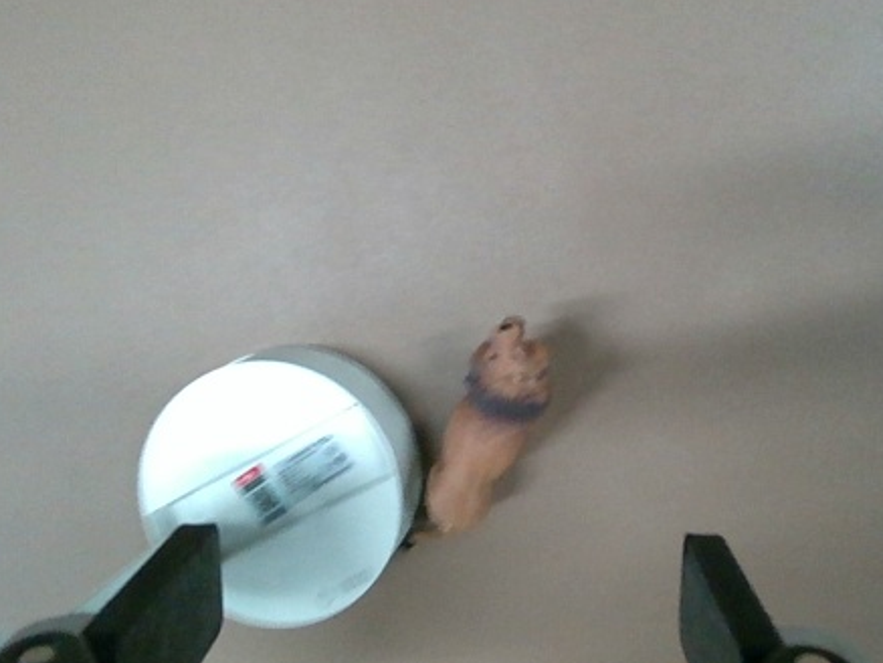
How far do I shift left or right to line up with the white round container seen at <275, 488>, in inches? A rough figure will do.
3 to the left
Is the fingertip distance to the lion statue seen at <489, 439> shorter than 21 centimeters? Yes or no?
Yes
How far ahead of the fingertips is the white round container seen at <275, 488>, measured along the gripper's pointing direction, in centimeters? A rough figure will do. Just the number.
17
